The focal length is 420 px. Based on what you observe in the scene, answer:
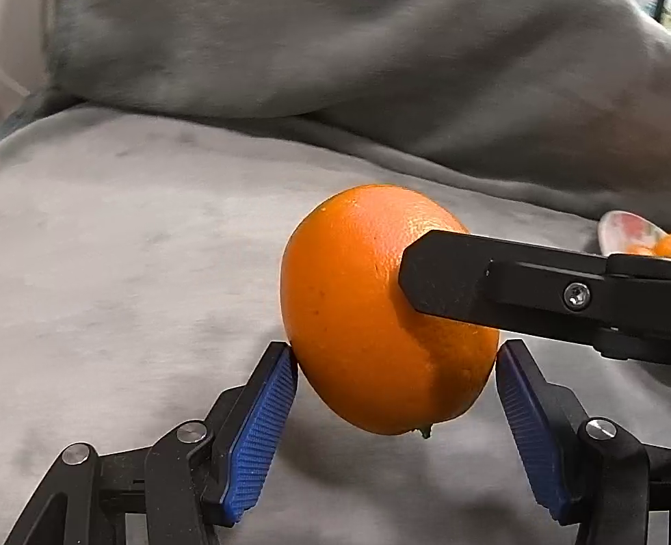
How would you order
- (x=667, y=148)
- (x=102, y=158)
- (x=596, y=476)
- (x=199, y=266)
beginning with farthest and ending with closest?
(x=667, y=148)
(x=102, y=158)
(x=199, y=266)
(x=596, y=476)

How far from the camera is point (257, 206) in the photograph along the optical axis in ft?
0.79

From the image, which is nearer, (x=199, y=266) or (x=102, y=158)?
(x=199, y=266)

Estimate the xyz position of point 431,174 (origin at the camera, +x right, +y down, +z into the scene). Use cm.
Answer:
(7.3, -7.6, 31.4)

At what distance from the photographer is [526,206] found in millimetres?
322

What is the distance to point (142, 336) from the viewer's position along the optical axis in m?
0.17

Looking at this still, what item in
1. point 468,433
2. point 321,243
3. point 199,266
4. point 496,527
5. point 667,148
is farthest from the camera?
point 667,148

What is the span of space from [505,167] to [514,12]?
5.33 inches

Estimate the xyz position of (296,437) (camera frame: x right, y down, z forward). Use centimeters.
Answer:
(-1.7, 6.7, 16.2)

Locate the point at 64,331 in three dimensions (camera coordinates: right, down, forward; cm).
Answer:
(-12.2, 2.8, 15.8)

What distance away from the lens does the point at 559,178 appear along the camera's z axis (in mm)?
325

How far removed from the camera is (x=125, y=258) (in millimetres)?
192

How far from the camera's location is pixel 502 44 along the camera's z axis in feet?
0.78

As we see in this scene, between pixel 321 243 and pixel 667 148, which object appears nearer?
pixel 321 243

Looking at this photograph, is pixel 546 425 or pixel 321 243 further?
pixel 321 243

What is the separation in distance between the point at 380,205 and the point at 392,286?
26 mm

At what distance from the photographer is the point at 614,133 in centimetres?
27.7

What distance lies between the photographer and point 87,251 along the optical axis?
0.19 m

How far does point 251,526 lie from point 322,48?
0.25 metres

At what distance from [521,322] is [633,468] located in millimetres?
38

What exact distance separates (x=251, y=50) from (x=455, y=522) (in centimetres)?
28.1

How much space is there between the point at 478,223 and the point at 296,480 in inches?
8.45

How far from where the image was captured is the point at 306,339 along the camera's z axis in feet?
0.37
